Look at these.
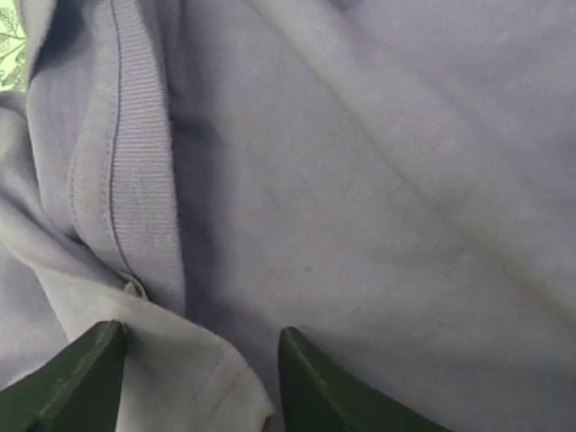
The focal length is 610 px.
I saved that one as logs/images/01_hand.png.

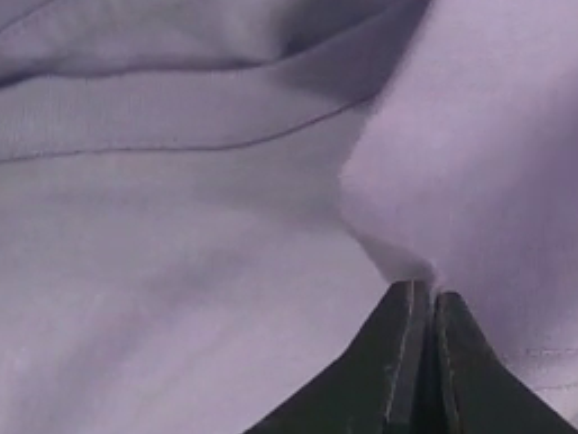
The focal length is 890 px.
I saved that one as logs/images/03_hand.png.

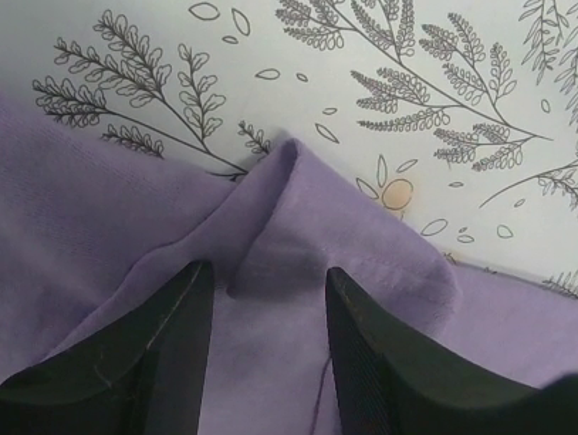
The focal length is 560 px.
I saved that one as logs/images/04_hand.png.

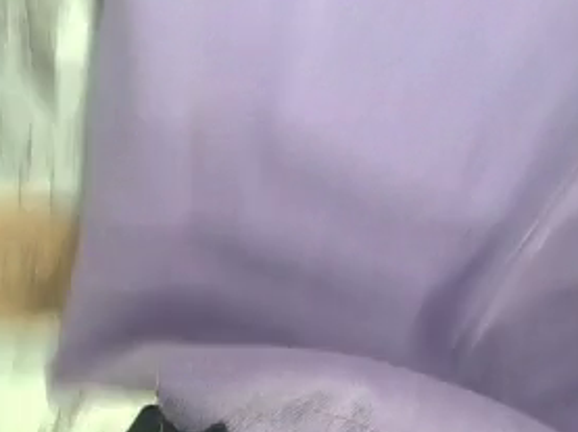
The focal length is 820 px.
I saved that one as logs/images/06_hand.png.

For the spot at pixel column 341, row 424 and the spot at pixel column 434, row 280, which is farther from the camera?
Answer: the spot at pixel column 434, row 280
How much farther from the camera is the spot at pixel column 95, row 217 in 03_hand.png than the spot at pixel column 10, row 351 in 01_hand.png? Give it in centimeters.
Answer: 3.7 centimetres
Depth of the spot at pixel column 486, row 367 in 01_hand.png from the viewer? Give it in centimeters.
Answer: 12.9 centimetres
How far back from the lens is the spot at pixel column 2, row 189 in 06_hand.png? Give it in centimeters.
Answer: 17.9 centimetres
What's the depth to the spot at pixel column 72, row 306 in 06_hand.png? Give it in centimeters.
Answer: 20.0 centimetres
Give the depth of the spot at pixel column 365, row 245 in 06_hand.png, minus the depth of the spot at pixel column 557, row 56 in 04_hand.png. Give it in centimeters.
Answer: 3.3 centimetres
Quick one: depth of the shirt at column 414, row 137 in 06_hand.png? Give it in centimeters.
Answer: 18.9 centimetres
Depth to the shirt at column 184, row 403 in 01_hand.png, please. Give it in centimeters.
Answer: 14.8 centimetres
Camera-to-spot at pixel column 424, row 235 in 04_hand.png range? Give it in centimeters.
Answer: 17.9 centimetres
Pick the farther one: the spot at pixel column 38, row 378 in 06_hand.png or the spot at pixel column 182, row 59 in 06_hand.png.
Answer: the spot at pixel column 38, row 378 in 06_hand.png
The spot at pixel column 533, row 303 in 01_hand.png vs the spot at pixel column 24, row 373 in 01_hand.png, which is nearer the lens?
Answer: the spot at pixel column 533, row 303 in 01_hand.png
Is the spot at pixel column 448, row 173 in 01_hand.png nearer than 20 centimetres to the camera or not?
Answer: yes
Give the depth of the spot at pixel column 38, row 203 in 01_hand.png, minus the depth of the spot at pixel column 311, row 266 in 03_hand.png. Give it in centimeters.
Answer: -7.5 centimetres
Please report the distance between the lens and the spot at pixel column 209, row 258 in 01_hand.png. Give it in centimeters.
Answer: 16.9 centimetres
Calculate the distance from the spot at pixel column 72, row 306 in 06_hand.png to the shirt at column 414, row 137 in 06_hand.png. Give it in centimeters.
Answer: 9.1 centimetres
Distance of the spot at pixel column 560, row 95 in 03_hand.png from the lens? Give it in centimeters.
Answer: 17.8 centimetres
